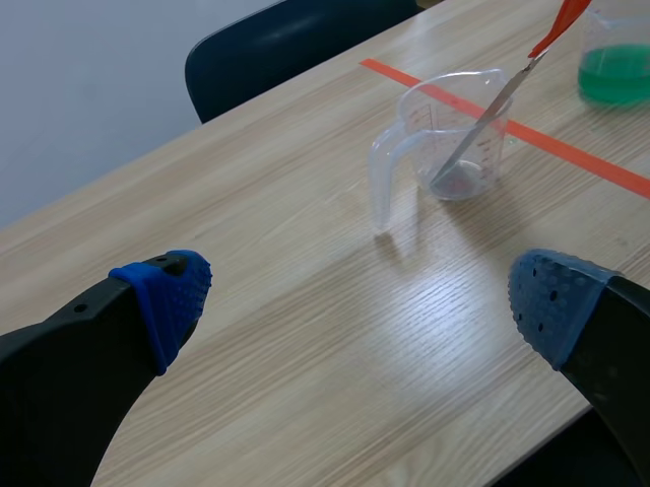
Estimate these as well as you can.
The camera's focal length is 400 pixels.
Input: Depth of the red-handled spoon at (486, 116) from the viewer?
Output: approximately 11.5 inches
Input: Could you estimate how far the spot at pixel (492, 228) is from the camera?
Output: approximately 13.1 inches
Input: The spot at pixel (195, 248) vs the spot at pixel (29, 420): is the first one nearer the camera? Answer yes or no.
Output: no
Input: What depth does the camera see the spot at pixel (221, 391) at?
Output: approximately 11.8 inches
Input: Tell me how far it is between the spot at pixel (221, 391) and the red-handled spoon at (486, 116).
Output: approximately 11.2 inches
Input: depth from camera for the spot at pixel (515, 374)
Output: approximately 9.8 inches
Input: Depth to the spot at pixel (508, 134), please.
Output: approximately 16.0 inches
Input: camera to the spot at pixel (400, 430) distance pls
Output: approximately 9.7 inches
